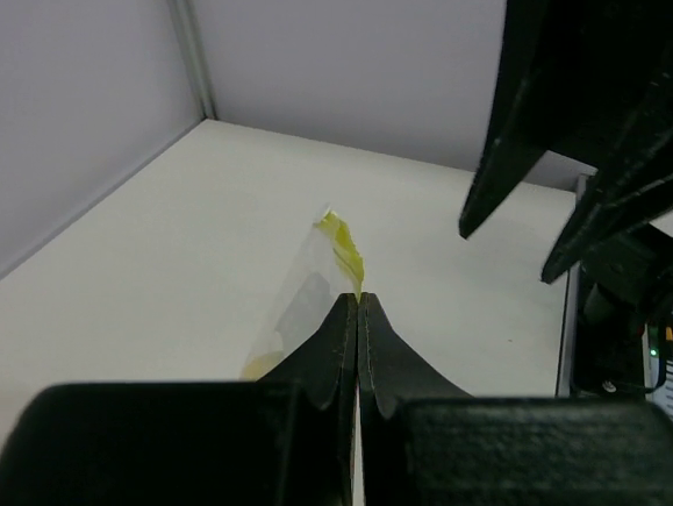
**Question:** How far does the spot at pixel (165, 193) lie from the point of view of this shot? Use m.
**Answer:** The camera sees the spot at pixel (165, 193) at a depth of 0.74m.

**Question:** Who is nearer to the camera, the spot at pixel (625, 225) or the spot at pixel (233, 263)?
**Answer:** Checking the spot at pixel (625, 225) against the spot at pixel (233, 263), the one with less depth is the spot at pixel (625, 225).

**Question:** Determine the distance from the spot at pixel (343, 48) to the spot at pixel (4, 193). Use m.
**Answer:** The distance separating the spot at pixel (343, 48) and the spot at pixel (4, 193) is roughly 0.54m.

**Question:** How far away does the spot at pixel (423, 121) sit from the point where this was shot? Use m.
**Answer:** The depth at the spot at pixel (423, 121) is 0.77m.

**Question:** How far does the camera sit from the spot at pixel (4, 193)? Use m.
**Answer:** The depth at the spot at pixel (4, 193) is 0.62m.

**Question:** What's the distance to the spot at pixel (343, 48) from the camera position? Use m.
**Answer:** The picture puts the spot at pixel (343, 48) at a depth of 0.75m.

